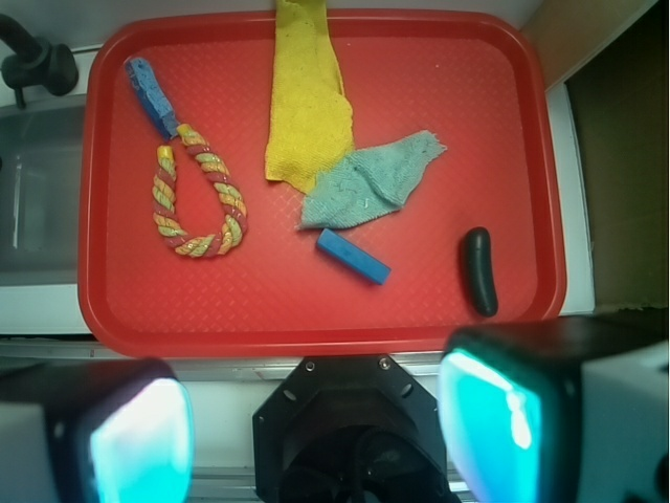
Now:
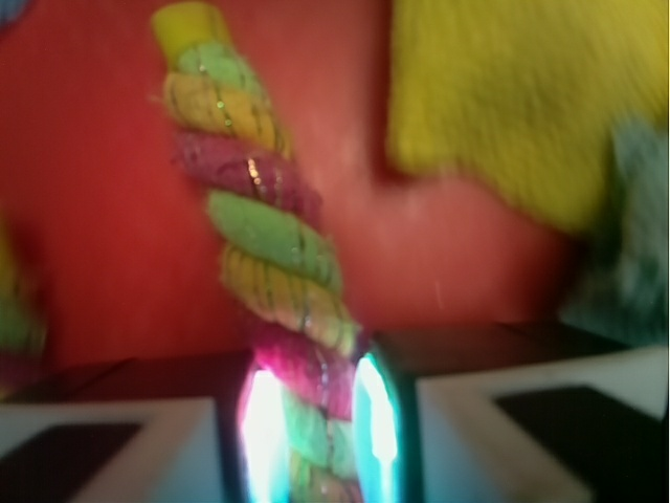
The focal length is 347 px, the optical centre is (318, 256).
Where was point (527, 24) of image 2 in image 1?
[287, 152]
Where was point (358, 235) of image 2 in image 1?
[256, 201]
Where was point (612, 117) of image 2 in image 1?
[313, 170]
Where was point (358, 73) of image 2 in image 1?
[256, 161]
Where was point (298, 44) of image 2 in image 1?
[242, 154]
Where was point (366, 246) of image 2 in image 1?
[258, 204]
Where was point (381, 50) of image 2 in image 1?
[262, 155]
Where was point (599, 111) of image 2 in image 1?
[309, 169]
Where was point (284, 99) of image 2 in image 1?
[238, 167]
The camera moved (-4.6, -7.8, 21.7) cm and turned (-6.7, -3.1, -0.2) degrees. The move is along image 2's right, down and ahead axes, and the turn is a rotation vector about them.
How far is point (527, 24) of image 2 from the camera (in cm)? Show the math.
Same point in image 1: (287, 152)
Lens distortion: too large to triangulate
Depth ≈ 5.5 cm
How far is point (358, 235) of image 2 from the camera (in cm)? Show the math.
Same point in image 1: (256, 201)
Lens distortion: small
Without the rotation = (256, 201) rotated by (6.7, 3.1, 0.2) degrees = (274, 159)
Disparity in x = 274 - 358 = -84 px
Pixels from centre = 274 - 318 = -44 px
Depth = (focal length × move right - pixels from centre × move ahead) / disparity = (347 × (-4.6) - (-44) × 21.7) / (-84) = (-1596.2 - (-954.8)) / (-84) = -641.4 / (-84) = 7.6 cm
